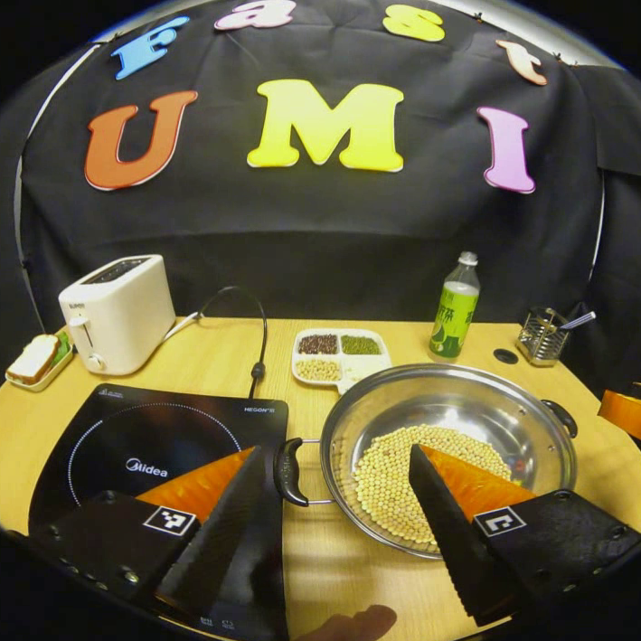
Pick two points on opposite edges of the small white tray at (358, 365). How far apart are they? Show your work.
Physical span ~ 15.2 cm
Edge pixels: (292, 361), (391, 361)
Span in pixels = 391 - 292 = 99 px
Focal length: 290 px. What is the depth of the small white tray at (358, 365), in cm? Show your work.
Depth = focal length * physical span / span in pixels = 290 * 15.2 / 99 = 44.5 cm
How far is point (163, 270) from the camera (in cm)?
45.4
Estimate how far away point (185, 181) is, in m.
0.490
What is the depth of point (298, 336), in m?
0.493
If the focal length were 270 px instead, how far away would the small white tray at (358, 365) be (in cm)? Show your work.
Depth = focal length * physical span / span in pixels = 270 * 15.2 / 99 = 41.5 cm
